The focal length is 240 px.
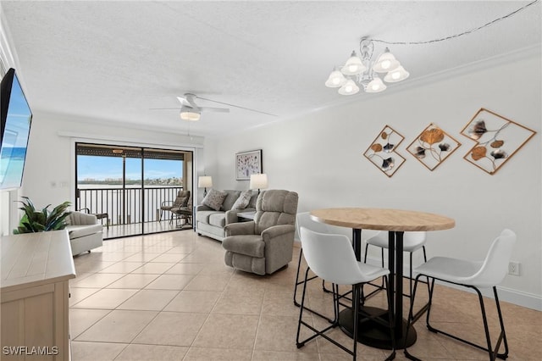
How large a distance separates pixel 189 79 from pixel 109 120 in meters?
2.82

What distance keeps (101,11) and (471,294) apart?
13.5 feet

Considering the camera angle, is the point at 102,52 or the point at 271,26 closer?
the point at 271,26

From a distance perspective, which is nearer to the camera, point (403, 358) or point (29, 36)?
point (403, 358)

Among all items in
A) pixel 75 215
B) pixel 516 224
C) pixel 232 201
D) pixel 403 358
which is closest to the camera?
pixel 403 358

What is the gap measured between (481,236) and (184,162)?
6.88m

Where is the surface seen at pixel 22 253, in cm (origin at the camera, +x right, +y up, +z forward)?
(-142, -42, 137)

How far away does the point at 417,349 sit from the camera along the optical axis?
1696 mm

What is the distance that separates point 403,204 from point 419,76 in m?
1.52

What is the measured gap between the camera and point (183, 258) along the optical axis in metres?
3.71

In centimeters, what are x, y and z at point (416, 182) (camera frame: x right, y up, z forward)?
(176, -3, 290)

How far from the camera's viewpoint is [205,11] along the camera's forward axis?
167 cm

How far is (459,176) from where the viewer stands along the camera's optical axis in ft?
8.47

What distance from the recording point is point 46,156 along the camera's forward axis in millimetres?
4145

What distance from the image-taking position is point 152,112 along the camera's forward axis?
13.4 feet

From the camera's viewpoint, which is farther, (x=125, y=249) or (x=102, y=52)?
(x=125, y=249)

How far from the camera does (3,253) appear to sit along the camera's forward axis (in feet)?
4.45

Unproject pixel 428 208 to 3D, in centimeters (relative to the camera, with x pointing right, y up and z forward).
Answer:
(184, -32, 280)

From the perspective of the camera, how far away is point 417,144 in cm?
288

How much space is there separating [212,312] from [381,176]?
2.58 metres

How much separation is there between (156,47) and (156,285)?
2.47m

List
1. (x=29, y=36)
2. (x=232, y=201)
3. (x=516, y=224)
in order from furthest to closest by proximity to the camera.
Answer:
1. (x=232, y=201)
2. (x=516, y=224)
3. (x=29, y=36)

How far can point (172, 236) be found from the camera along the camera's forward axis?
514cm
